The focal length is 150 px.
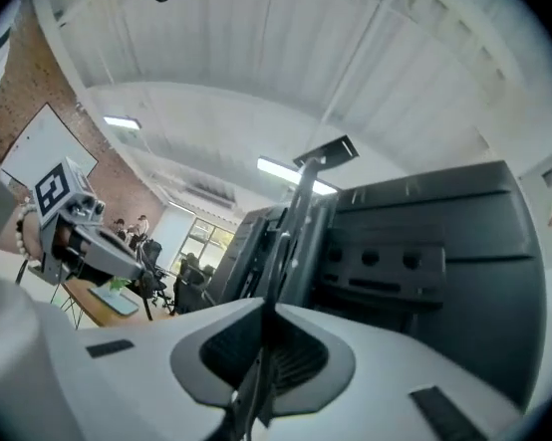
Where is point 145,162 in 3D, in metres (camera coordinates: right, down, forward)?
(-3.805, -1.730, 3.386)

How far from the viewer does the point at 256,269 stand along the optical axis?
0.421 m

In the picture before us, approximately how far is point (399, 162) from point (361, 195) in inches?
64.77

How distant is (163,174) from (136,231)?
1.861 meters

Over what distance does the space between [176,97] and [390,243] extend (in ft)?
8.802

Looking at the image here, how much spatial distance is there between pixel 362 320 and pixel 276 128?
1947 millimetres

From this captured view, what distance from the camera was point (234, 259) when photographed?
1.937ft

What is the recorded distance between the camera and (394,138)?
4.189 feet

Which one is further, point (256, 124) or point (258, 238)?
point (256, 124)

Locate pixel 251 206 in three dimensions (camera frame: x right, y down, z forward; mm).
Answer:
(-596, -343, 3628)

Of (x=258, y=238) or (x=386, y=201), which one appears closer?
(x=386, y=201)

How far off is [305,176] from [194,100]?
7.012ft

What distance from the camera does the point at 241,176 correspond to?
2739 mm

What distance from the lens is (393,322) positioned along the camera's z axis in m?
0.197

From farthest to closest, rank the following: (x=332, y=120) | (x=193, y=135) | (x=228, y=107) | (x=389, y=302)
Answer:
(x=193, y=135), (x=228, y=107), (x=332, y=120), (x=389, y=302)

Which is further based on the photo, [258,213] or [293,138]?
[293,138]

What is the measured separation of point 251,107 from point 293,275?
189.4 cm

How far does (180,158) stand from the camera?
2.671m

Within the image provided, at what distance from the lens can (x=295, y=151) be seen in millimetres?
1901

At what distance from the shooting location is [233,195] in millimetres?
3471

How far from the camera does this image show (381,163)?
152.2cm

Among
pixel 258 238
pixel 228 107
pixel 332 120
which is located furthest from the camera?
pixel 228 107

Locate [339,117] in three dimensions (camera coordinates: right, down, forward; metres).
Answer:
(0.666, -1.063, 1.333)
